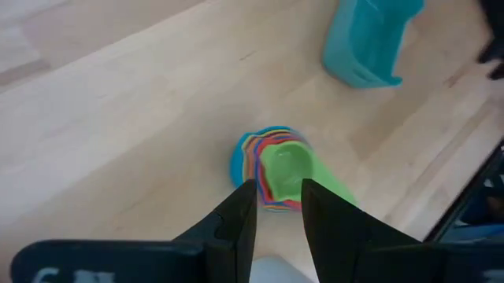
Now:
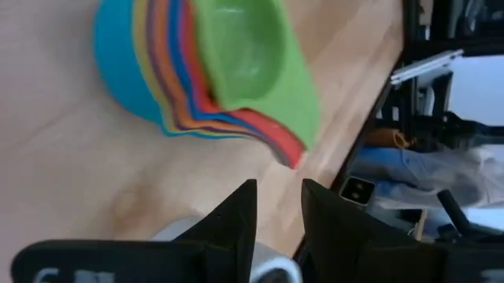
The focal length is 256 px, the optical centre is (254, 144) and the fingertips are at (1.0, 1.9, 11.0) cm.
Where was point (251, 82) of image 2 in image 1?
[293, 186]
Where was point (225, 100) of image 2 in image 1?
[274, 198]
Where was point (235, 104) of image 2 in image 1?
[283, 198]
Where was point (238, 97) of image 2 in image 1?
[285, 194]
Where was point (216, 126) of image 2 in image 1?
[275, 207]
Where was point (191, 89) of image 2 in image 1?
[262, 190]
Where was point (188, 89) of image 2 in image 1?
[261, 190]
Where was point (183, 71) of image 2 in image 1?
[258, 183]
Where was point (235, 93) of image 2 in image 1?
[284, 192]
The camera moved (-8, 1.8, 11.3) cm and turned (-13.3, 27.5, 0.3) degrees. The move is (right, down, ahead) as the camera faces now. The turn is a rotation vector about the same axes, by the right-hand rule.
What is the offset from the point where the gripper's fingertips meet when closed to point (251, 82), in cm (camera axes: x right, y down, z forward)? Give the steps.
Same point in image 1: (293, 186)
Lens distortion: small
Without the rotation = (293, 186) rotated by (13.3, -27.5, -0.3) degrees = (166, 126)
Disparity in x = 166 - 251 = -85 px
Pixels from centre = 166 - 254 = -88 px
Depth = (focal length * move right - pixels from centre * move ahead) / disparity = (256 * (-8) - (-88) * 11.3) / (-85) = (-2048 - (-994.4)) / (-85) = -1053.6 / (-85) = 12.4 cm
Right of the camera = (x - centre x) * depth / focal length = (251 - 254) * 12.4 / 256 = -0.1 cm
Down from the camera = (y - centre y) * depth / focal length = (82 - 144) * 12.4 / 256 = -3.0 cm
Offset = (right, down, depth) - fingertips = (-0.1, -3.0, 12.4) - (1.0, 1.9, 11.0) = (-1.1, -4.9, 1.4) cm
Between the fingers? no
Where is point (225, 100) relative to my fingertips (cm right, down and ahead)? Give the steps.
Same point in image 1: (274, 198)
Lens distortion: small
Without the rotation = (274, 198) rotated by (13.3, -27.5, -0.3) degrees = (146, 139)
Disparity in x = 146 - 225 = -79 px
Pixels from centre = 146 - 254 = -108 px
Depth = (focal length * move right - pixels from centre * move ahead) / disparity = (256 * (-8) - (-108) * 11.3) / (-79) = (-2048 - (-1220.4)) / (-79) = -827.6 / (-79) = 10.5 cm
Right of the camera = (x - centre x) * depth / focal length = (225 - 254) * 10.5 / 256 = -1.2 cm
Down from the camera = (y - centre y) * depth / focal length = (100 - 144) * 10.5 / 256 = -1.8 cm
Offset = (right, down, depth) - fingertips = (-1.2, -1.8, 10.5) - (1.0, 1.9, 11.0) = (-2.2, -3.7, -0.5) cm
Between the fingers? no
